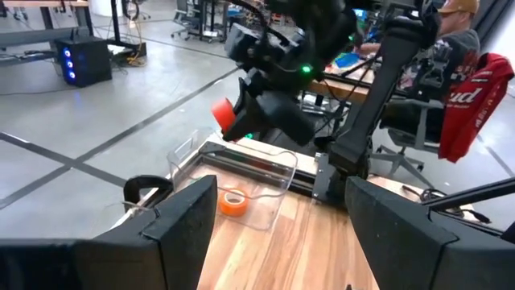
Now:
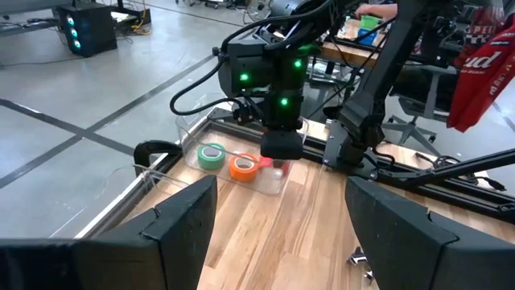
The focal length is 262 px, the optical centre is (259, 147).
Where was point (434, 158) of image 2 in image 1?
[421, 190]
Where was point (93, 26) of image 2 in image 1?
[89, 59]
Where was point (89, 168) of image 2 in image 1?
[76, 200]
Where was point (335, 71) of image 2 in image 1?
[324, 102]
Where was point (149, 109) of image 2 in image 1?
[141, 139]
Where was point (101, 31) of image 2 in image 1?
[97, 63]
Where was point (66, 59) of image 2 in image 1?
[60, 89]
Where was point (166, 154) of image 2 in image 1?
[156, 189]
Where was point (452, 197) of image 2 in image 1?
hidden
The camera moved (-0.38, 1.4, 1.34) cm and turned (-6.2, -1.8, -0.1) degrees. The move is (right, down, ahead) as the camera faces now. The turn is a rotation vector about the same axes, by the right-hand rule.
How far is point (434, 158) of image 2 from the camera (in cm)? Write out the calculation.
Match in image 1: (421, 190)
Lens distortion: small
Without the rotation = (421, 190) rotated by (6.2, 1.8, 0.1) degrees = (431, 162)
Disparity in y = 162 - 158 = 4 px, too small to triangulate
Depth by eye ≈ 71.5 cm
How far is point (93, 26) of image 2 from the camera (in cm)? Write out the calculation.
Match in image 1: (89, 59)
Lens distortion: small
Without the rotation = (89, 59) rotated by (6.2, 1.8, 0.1) degrees = (94, 28)
Disparity in y = 28 - 26 = 2 px, too small to triangulate
Depth by eye ≈ 306.8 cm
